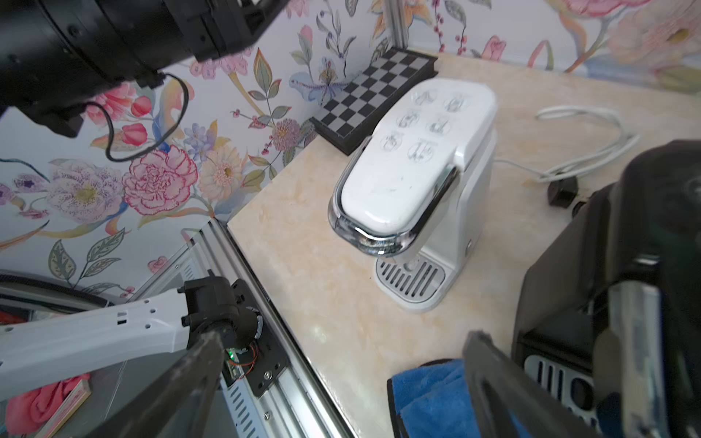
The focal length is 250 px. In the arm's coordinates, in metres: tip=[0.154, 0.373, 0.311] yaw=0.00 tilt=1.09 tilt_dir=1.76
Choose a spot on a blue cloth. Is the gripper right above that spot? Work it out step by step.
Blue cloth: pixel (428, 398)
Spot straight below the gripper: (419, 376)
Gap right in the picture ~ 0.008 m
Gap up in the picture ~ -0.021 m
Picture right, in the arm's axes = (cos(yaw), sin(yaw)) = (cos(0.00), sin(0.00)) = (1.000, 0.000)
Picture up, in the arm's axes = (-sin(yaw), cos(yaw)) = (0.000, 1.000)
Move = gap right * picture right + gap up * picture up = 0.008 * (1.000, 0.000) + (-0.021) * (0.000, 1.000) = (0.008, -0.021) m
Target = tip + move = (0.154, 0.373) + (0.008, -0.021) = (0.162, 0.352) m
Distance to move = sqrt(0.008**2 + (-0.021)**2) = 0.022 m
Lined up (within 0.02 m)? 0.022 >= 0.02, so no
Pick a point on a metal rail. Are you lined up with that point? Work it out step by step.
Metal rail: pixel (265, 303)
Spot straight below the gripper: (419, 376)
Gap right in the picture ~ -0.270 m
Gap up in the picture ~ 0.111 m
Picture right, in the arm's axes = (cos(yaw), sin(yaw)) = (cos(0.00), sin(0.00)) = (1.000, 0.000)
Picture up, in the arm's axes = (-sin(yaw), cos(yaw)) = (0.000, 1.000)
Move = gap right * picture right + gap up * picture up = -0.270 * (1.000, 0.000) + 0.111 * (0.000, 1.000) = (-0.270, 0.111) m
Target = tip + move = (0.154, 0.373) + (-0.270, 0.111) = (-0.116, 0.484) m
Distance to move = sqrt((-0.270)**2 + 0.111**2) = 0.292 m
Lined up (within 0.02 m)? 0.292 >= 0.02, so no
